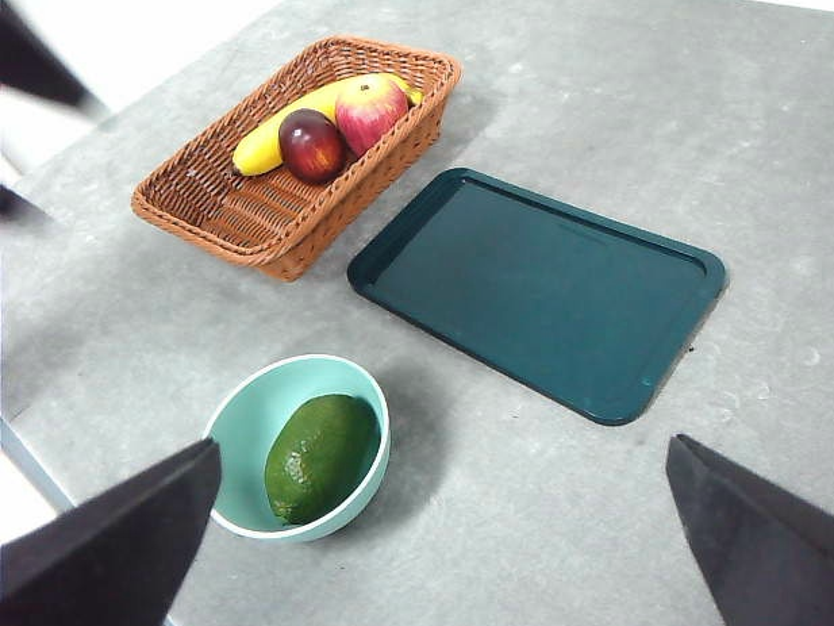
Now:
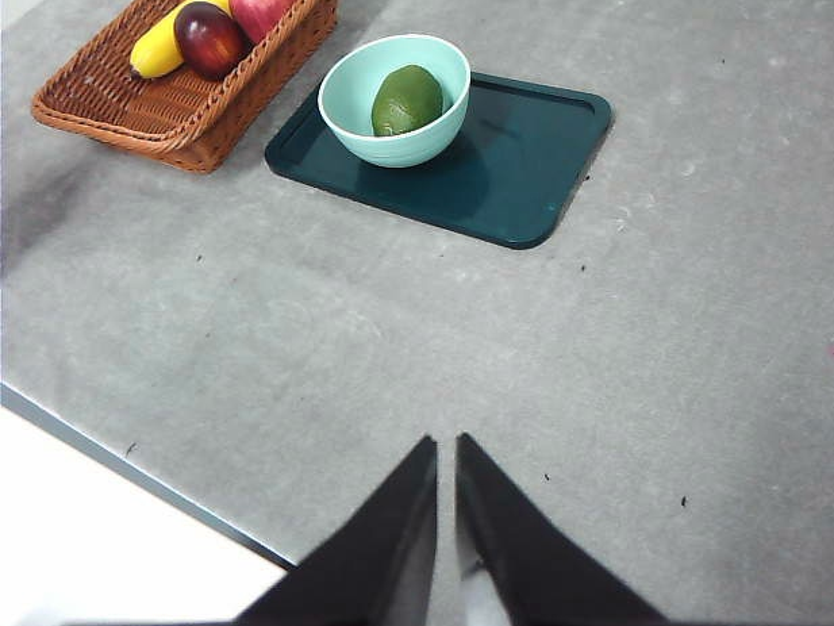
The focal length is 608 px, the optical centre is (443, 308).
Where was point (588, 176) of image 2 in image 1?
[692, 348]
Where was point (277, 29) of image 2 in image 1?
[378, 147]
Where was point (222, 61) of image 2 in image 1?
[320, 169]
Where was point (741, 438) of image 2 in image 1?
out of view
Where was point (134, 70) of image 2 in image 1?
[235, 168]
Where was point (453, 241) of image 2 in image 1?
[530, 401]
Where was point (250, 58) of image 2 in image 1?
[347, 176]
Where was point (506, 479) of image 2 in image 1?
on the gripper
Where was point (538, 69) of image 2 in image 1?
[646, 211]
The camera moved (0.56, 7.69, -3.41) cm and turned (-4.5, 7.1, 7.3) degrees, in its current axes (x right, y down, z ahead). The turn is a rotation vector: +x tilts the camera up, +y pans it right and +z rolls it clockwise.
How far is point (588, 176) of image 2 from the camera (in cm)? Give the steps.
Same point in image 1: (692, 348)
Lens distortion: small
Corrected for the turn = (692, 348) rotated by (4.5, -7.1, -7.3) degrees = (608, 274)
Disparity in y = 274 - 176 = 98 px
Pixels from centre = 274 - 308 = -34 px
Depth = (focal length × move down - pixels from centre × move ahead) / disparity = (608 × 7.69 - (-34) × (-3.41)) / 98 = (4675.52 - 115.94) / 98 = 4559.58 / 98 = 46.5 cm
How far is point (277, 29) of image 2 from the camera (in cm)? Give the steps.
Same point in image 1: (378, 147)
Lens distortion: small
Corrected for the turn = (378, 147) rotated by (4.5, -7.1, -7.3) degrees = (274, 105)
Disparity in y = 105 - 29 = 76 px
Pixels from centre = 105 - 308 = -203 px
Depth = (focal length × move down - pixels from centre × move ahead) / disparity = (608 × 7.69 - (-203) × (-3.41)) / 76 = (4675.52 - 692.23) / 76 = 3983.29 / 76 = 52.4 cm
